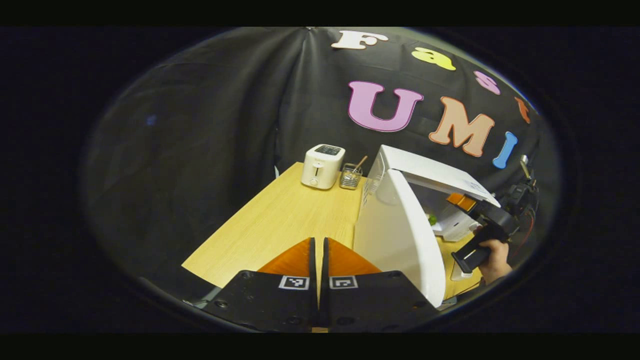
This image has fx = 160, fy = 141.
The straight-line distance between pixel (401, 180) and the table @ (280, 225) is 31.4 centimetres.
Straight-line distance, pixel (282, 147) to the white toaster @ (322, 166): 32.9 centimetres.
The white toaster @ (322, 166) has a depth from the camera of 52.6 centimetres.
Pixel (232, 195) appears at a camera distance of 59.6 centimetres.
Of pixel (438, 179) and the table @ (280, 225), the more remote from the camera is the table @ (280, 225).
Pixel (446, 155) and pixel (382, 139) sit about 33.0 centimetres from each other.
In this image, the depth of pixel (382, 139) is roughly 64.6 centimetres.
